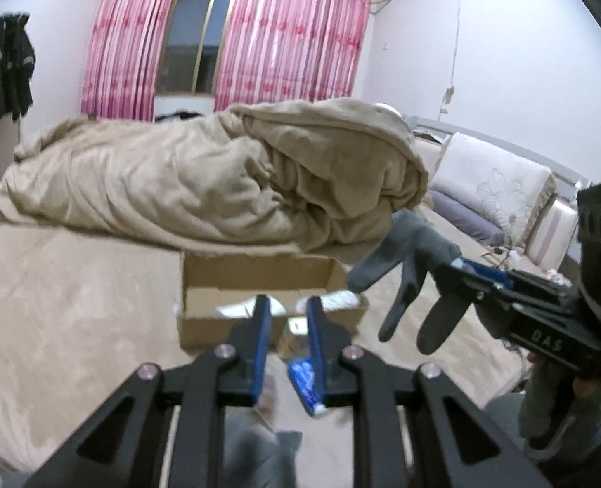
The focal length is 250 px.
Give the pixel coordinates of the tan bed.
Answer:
[62,305]

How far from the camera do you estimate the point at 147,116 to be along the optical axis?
2068 mm

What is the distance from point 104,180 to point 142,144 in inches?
6.82

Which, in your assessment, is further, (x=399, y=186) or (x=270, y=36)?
(x=270, y=36)

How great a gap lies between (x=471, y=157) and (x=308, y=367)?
1.416 metres

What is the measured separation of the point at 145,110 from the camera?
2.024 meters

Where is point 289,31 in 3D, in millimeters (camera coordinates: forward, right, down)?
(2048, -84, -2329)

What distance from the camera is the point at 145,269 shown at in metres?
0.387

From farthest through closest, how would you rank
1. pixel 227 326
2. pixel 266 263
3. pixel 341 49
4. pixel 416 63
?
pixel 341 49 > pixel 416 63 > pixel 266 263 > pixel 227 326

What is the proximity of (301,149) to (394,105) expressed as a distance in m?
2.292

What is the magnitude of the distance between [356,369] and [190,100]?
117.21 inches

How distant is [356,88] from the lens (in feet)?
8.704

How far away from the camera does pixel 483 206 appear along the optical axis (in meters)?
1.023

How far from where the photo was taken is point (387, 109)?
1.368 feet

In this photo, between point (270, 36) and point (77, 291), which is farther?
point (270, 36)

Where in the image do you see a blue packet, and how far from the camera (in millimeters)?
[305, 381], 265 millimeters

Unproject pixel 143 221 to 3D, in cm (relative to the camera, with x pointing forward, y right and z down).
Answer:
(43.5, -31.1, -4.4)

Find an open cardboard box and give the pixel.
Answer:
(206,305)

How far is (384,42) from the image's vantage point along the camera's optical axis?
2.124 m

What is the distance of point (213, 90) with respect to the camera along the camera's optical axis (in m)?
2.308
